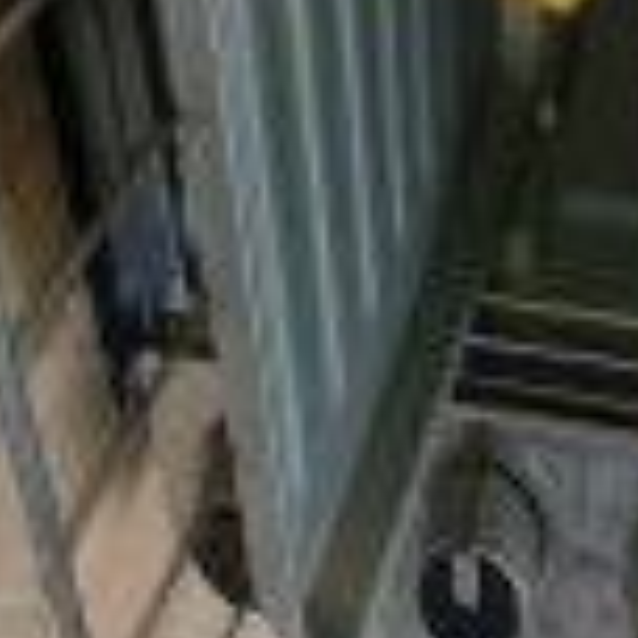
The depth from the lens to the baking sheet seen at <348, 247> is 22.0 cm.
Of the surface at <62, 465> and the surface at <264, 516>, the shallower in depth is the surface at <264, 516>.
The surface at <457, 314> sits 27.3 cm from the camera.
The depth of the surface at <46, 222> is 28.7 cm.
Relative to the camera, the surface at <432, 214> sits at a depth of 27.7 cm.
